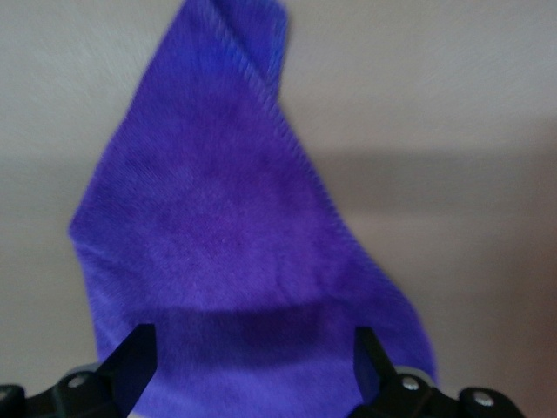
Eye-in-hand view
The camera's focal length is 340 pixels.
In the wrist view, how should the gripper be shifted to sit in line with the cloth at [235, 243]?
(A) left 0.01 m; up 0.04 m
(B) left 0.01 m; down 0.04 m
-> (A)
